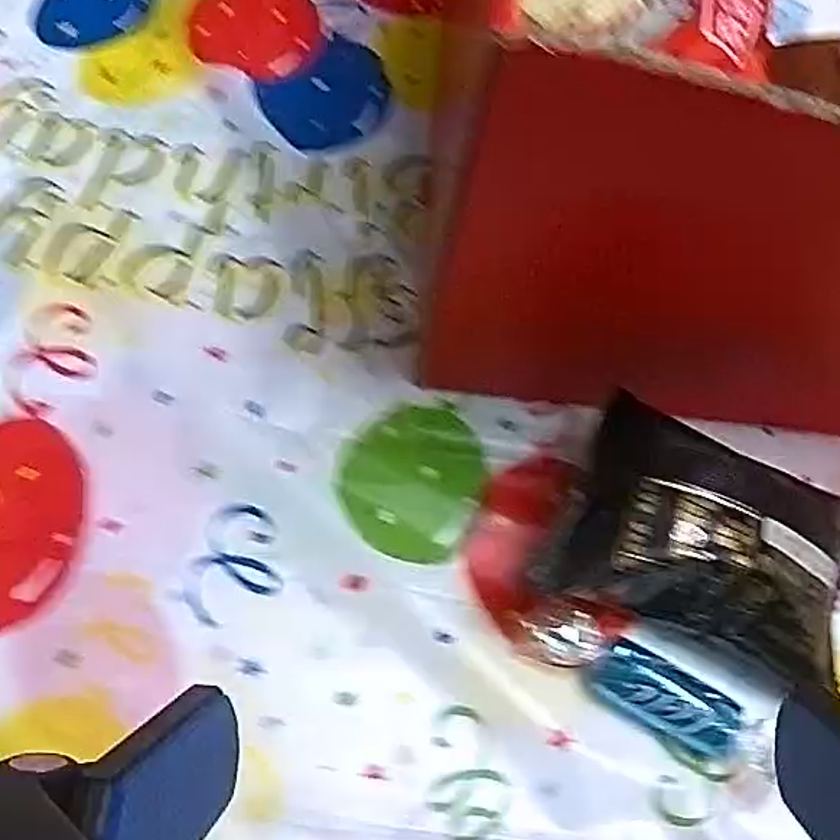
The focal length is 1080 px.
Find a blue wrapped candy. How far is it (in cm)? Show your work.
Location: (666, 699)
Endpoints: (600, 657), (741, 751)
Span in the image = sqrt((741 - 600)**2 + (751 - 657)**2) = 169 px
True span ~ 3.8 cm
Distance from the camera = focal length * true span / span in the image = 1080 * 3.8 / 169 = 24.3 cm
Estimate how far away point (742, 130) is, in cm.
17.8
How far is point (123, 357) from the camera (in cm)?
24.7
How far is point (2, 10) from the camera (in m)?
0.300
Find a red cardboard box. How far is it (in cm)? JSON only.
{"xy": [813, 293], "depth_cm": 21.8}
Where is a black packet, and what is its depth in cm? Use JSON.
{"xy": [707, 521], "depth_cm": 22.8}
